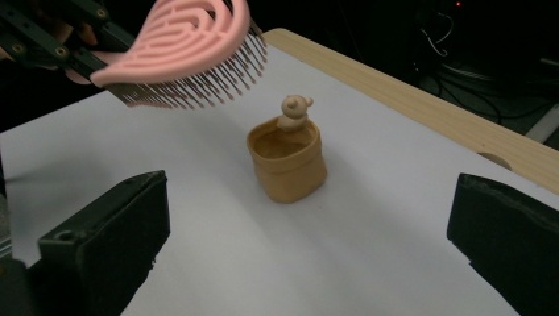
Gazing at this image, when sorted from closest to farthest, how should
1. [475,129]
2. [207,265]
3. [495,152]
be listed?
[207,265] → [495,152] → [475,129]

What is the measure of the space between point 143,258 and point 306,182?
0.250 meters

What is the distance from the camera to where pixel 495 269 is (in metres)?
0.074

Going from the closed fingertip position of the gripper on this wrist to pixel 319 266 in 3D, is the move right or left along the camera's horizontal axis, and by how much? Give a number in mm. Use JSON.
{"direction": "right", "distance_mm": 31}

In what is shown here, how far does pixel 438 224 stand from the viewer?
296 millimetres

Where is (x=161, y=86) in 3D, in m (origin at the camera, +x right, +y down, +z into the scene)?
(-0.070, -0.043, 0.171)

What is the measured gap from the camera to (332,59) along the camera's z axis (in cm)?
57.9

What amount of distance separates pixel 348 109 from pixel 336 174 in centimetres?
12.7

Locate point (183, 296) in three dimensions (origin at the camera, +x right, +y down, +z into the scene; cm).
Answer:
(-9.2, 13.5, 27.6)

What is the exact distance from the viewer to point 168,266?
0.298 m

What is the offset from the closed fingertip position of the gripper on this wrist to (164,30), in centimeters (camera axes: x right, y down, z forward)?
(-7.8, -8.3, 6.0)

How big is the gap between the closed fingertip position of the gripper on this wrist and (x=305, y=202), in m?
0.226

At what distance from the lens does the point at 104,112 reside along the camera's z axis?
0.505 meters

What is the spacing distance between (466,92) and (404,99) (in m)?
1.310

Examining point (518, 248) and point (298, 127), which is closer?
point (518, 248)

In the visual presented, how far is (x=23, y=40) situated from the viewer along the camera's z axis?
191 mm

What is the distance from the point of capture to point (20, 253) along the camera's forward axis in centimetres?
33.2

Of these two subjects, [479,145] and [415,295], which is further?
[479,145]

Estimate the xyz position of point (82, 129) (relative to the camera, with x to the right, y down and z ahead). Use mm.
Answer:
(-332, -48, 480)

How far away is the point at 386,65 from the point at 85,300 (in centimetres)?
159.0

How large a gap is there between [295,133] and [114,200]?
263mm

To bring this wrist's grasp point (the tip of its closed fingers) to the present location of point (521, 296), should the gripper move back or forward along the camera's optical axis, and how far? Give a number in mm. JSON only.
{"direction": "back", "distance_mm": 44}

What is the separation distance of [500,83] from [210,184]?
1.751m

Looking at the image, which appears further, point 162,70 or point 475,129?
point 475,129

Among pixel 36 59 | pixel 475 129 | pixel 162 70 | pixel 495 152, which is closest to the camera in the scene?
pixel 162 70

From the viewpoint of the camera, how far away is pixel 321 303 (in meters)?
0.257

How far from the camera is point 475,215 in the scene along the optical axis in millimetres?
78
